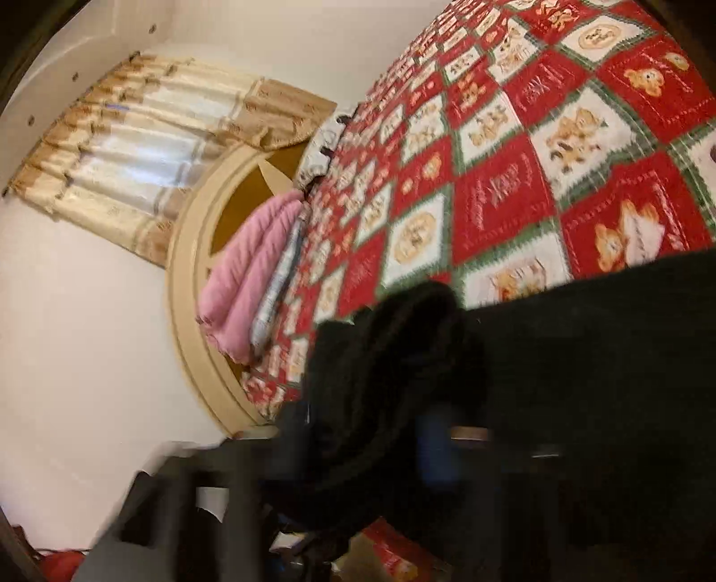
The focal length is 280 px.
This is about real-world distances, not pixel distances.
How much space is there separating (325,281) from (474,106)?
336 millimetres

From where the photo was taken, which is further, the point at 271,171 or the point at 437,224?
the point at 271,171

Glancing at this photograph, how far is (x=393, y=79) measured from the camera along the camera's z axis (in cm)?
68.0

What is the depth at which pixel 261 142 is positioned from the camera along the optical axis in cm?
122.0

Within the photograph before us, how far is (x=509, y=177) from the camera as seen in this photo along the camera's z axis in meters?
0.158

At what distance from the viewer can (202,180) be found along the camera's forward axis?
1.055 m

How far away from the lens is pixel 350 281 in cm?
34.3

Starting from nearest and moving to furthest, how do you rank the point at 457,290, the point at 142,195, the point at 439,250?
the point at 457,290 < the point at 439,250 < the point at 142,195

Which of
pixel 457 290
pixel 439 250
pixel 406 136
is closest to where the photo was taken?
pixel 457 290

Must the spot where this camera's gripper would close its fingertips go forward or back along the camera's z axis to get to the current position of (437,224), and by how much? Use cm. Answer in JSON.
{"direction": "forward", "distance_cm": 8.8}

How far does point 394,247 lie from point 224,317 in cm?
60.6

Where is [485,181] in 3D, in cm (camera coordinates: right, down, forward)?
(9.6, -9.8, 18.1)

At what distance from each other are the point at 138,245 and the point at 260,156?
2.507 feet

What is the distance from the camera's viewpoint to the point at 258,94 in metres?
1.251

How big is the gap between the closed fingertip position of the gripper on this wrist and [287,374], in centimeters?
38.7

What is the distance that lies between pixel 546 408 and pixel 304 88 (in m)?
2.163

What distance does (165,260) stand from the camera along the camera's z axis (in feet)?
3.173

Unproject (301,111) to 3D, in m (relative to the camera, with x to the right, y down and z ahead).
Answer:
(-0.371, -1.213, 1.356)

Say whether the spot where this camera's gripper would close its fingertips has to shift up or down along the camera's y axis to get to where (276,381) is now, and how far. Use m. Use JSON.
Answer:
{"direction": "down", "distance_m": 0.119}

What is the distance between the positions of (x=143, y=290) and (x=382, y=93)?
3.959 feet

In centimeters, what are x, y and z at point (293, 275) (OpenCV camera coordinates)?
(-18.5, -9.0, 73.2)

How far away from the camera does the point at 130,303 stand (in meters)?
0.876

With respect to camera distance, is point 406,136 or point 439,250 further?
point 406,136

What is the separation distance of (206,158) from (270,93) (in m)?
0.648

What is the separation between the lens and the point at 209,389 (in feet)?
3.077

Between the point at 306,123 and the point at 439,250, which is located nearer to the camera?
the point at 439,250

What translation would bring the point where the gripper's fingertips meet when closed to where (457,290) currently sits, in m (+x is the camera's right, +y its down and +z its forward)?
(0.063, -0.048, 0.046)
